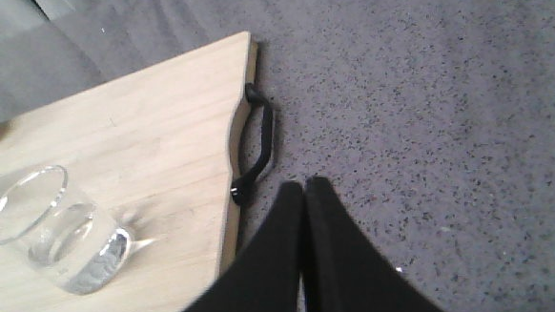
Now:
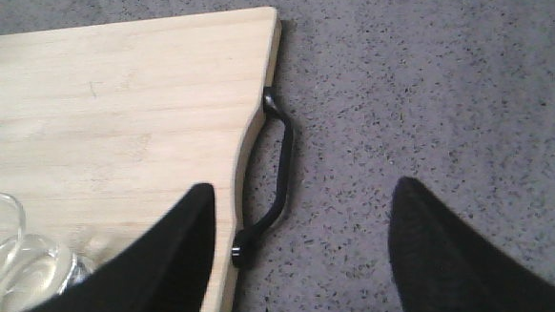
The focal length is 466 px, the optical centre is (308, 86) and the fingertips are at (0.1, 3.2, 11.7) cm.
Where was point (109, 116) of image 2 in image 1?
[127, 135]
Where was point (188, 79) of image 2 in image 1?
[185, 94]
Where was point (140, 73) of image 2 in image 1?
[148, 102]
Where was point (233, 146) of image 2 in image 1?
[224, 126]
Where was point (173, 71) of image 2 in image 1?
[173, 92]
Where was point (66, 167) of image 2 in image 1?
[99, 175]
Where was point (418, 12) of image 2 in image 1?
[362, 7]
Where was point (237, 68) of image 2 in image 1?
[223, 77]
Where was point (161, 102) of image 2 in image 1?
[166, 115]
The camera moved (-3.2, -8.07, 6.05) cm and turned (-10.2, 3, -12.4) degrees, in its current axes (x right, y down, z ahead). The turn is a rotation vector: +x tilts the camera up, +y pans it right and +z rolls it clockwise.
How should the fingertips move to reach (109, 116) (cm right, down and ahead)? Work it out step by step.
In image 1: (127, 135)
Lens distortion: small
Corrected for the turn = (127, 135) rotated by (10.2, -3, 12.4) degrees = (100, 9)
Parallax in y = 9 - 116 = -107 px
Pixels from centre = 9 - 86 = -77 px
Depth = (focal length * move down - pixels from centre * move ahead) / parallax = (466 * (-8.07) - (-77) * 6.05) / (-107) = (-3760.62 - (-465.85)) / (-107) = -3294.77 / (-107) = 30.8 cm
Right of the camera = (x - centre x) * depth / focal length = (109 - 308) * 30.8 / 466 = -13.2 cm
Down from the camera = (y - centre y) * depth / focal length = (116 - 86) * 30.8 / 466 = 2.0 cm
Offset = (right, down, depth) - fingertips = (-13.2, 2.0, 30.8) - (0.1, 3.2, 11.7) = (-13.3, -1.2, 19.1) cm
Between the fingers? no
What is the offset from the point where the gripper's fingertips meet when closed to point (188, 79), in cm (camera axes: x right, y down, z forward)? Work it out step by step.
In image 1: (185, 94)
Lens distortion: small
Corrected for the turn = (185, 94) rotated by (10.2, -3, 12.4) degrees = (166, -20)
Parallax in y = -20 - 79 = -99 px
Pixels from centre = -20 - 86 = -106 px
Depth = (focal length * move down - pixels from centre * move ahead) / parallax = (466 * (-8.07) - (-106) * 6.05) / (-99) = (-3760.62 - (-641.3)) / (-99) = -3119.32 / (-99) = 31.5 cm
Right of the camera = (x - centre x) * depth / focal length = (188 - 308) * 31.5 / 466 = -8.1 cm
Down from the camera = (y - centre y) * depth / focal length = (79 - 86) * 31.5 / 466 = -0.5 cm
Offset = (right, down, depth) - fingertips = (-8.1, -0.5, 31.5) - (0.1, 3.2, 11.7) = (-8.2, -3.7, 19.8) cm
Between the fingers? no
